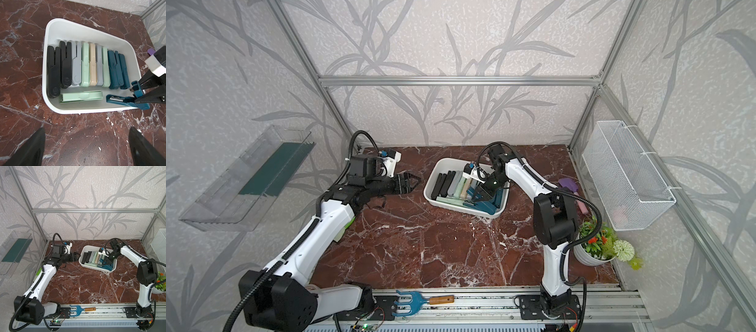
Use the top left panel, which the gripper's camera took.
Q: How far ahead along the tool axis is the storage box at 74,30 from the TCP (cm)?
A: 31.7 centimetres.
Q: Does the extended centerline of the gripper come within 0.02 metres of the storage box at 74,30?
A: No.
